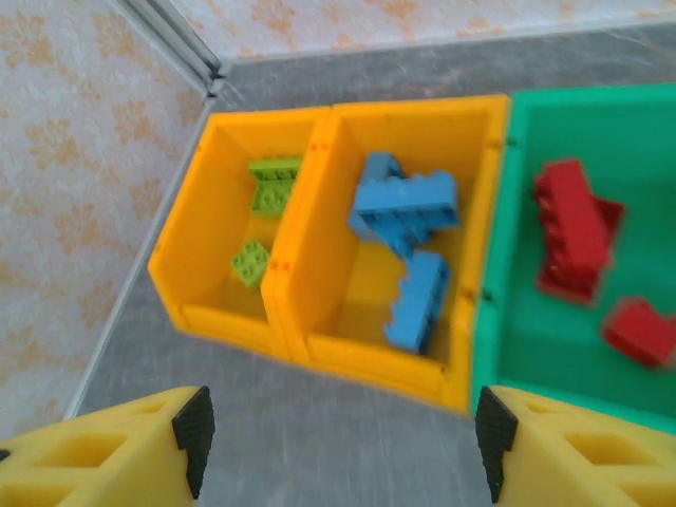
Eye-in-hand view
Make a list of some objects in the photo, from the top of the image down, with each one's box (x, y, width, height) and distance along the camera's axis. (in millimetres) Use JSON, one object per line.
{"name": "green plastic bin", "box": [472, 84, 204, 349], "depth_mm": 257}
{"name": "yellow plastic bin", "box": [263, 96, 247, 315], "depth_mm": 300}
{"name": "yellow plastic bin", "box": [149, 108, 181, 251], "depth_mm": 352}
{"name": "blue toy brick", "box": [349, 151, 56, 91], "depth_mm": 312}
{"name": "lime green toy brick", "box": [248, 157, 54, 24], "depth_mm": 367}
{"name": "red toy brick", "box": [534, 158, 90, 146], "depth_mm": 217}
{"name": "blue toy brick", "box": [353, 171, 105, 88], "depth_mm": 282}
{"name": "lime green toy brick", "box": [251, 180, 44, 38], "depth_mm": 381}
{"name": "lime green toy brick", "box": [231, 240, 38, 48], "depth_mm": 347}
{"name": "blue toy brick", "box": [384, 250, 67, 103], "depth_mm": 263}
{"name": "red toy brick", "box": [603, 298, 73, 70], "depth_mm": 211}

